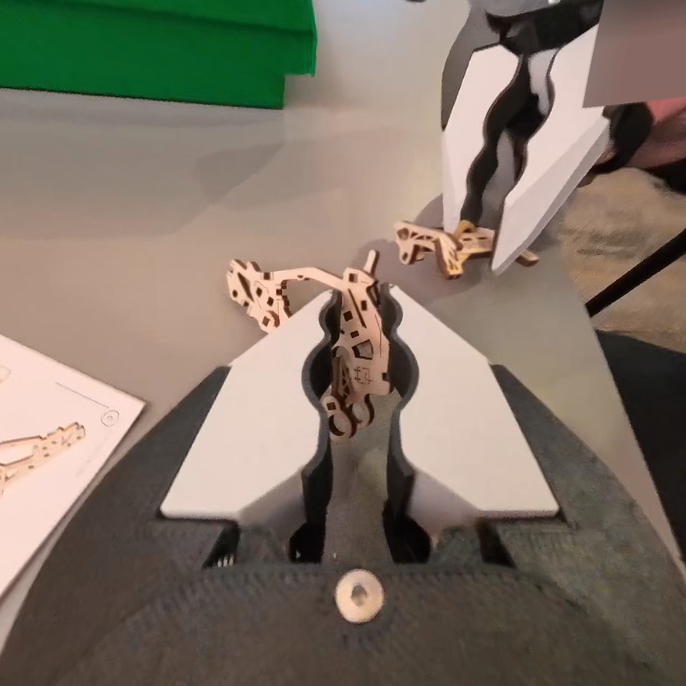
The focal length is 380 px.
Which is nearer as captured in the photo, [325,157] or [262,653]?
[262,653]

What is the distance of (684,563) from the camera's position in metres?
0.160

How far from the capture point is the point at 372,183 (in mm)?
237

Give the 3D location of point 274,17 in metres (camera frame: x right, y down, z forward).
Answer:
(-0.036, -0.173, 0.199)

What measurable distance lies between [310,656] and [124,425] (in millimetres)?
136

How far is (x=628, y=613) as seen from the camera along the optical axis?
5.0 cm

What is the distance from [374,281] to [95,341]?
12.3cm

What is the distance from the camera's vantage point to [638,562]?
5.5cm

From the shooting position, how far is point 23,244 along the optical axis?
0.184 metres

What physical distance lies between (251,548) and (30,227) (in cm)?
20.4

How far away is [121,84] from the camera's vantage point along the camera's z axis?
22.7cm

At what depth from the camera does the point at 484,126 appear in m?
0.155

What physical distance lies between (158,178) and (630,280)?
0.694m

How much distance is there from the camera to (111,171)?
0.209m

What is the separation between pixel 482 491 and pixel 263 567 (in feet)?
0.122

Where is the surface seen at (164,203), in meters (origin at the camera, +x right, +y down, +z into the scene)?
(-0.094, -0.075, 0.206)

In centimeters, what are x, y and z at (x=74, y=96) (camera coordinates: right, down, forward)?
(-15.7, -14.6, 22.9)

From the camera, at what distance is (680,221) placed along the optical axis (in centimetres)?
138.1

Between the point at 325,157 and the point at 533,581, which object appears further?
the point at 325,157

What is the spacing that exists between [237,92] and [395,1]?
0.229 meters
